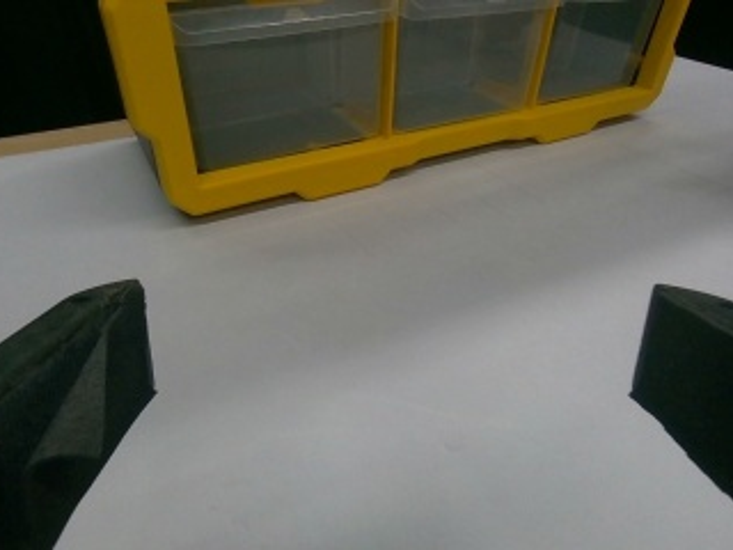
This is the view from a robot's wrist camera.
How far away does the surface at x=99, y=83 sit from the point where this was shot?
Its depth is about 1285 mm.
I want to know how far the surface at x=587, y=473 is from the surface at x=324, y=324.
Roughly 111 mm.
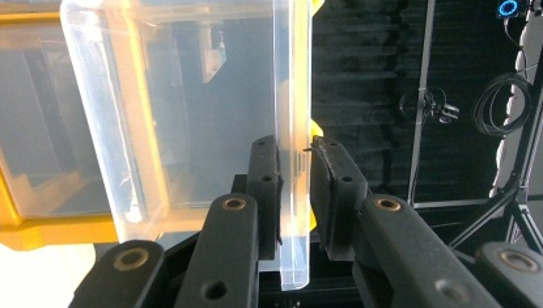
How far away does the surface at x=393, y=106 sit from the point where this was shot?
Its depth is about 1882 mm.
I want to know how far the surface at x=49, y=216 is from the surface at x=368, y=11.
Roughly 1997 mm.
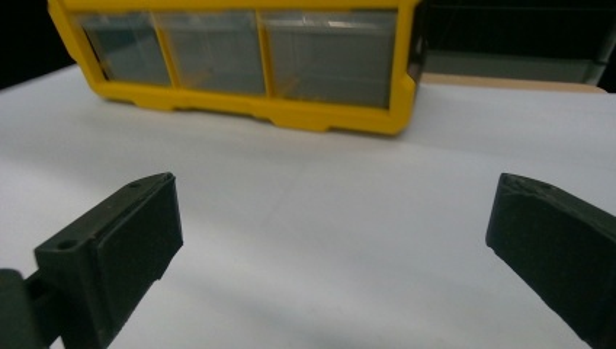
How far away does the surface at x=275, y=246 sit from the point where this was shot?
Its depth is about 196 mm.
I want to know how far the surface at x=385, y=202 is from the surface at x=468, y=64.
Roughly 1540 mm.
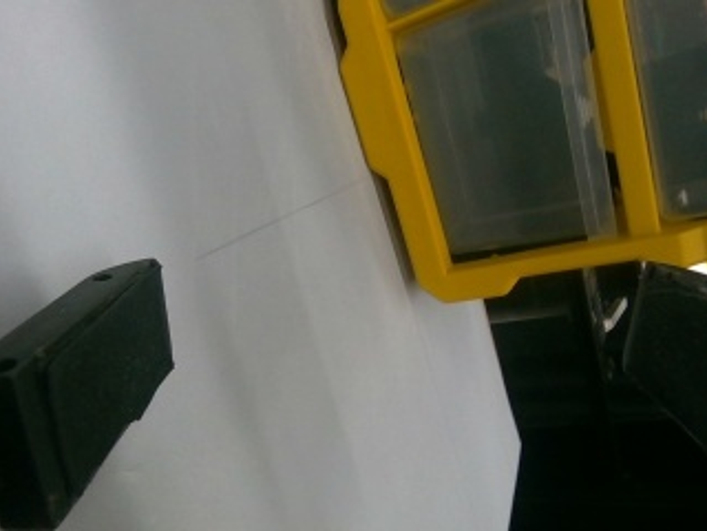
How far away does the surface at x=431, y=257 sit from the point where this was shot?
Its depth is about 240 mm.
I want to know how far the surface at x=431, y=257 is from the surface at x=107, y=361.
Roughly 187 mm.
